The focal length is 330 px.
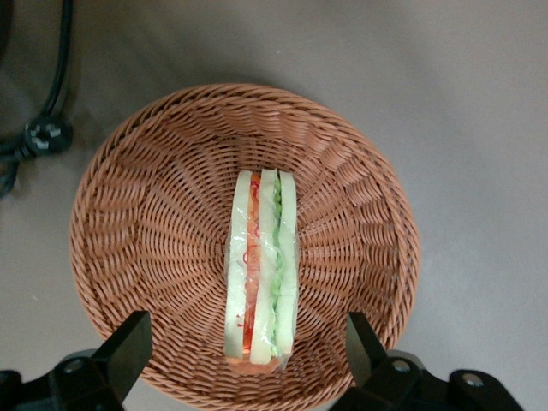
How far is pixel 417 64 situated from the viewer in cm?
28.3

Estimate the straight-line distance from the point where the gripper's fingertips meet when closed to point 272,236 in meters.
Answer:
0.092

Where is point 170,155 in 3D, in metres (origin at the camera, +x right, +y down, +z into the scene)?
(-0.094, -0.049, 0.296)

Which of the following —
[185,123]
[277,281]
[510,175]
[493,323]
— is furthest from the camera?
[493,323]

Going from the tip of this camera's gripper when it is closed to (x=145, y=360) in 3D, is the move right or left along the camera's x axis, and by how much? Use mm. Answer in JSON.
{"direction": "left", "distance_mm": 44}

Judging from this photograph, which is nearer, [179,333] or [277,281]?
[277,281]

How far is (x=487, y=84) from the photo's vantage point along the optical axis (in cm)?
28.3

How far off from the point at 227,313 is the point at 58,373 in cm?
13.4

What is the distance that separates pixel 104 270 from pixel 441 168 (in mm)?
320

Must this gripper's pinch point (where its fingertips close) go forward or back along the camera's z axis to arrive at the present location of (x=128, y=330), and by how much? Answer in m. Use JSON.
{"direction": "back", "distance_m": 0.036}

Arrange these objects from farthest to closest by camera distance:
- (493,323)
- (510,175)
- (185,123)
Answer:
(493,323), (510,175), (185,123)

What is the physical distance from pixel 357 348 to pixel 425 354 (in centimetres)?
26.6

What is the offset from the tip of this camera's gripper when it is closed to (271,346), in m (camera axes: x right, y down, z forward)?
(0.009, 0.038, 0.056)

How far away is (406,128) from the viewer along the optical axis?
29.5cm

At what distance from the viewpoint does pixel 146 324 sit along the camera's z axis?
144 millimetres

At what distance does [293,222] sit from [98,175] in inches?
6.30

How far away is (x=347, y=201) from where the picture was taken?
0.979 feet

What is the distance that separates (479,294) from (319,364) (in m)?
0.170

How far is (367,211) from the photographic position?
28.1cm

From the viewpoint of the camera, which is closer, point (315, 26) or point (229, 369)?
point (315, 26)

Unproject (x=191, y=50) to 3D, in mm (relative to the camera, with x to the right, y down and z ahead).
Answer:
(-76, -141, 294)

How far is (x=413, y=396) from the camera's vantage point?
0.307 ft

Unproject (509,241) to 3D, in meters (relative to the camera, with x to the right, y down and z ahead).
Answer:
(0.218, 0.029, 0.309)

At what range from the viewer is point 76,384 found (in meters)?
0.095

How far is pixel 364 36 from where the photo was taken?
0.282 metres

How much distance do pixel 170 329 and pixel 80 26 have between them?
0.294 meters

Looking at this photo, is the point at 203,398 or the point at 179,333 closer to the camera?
the point at 203,398
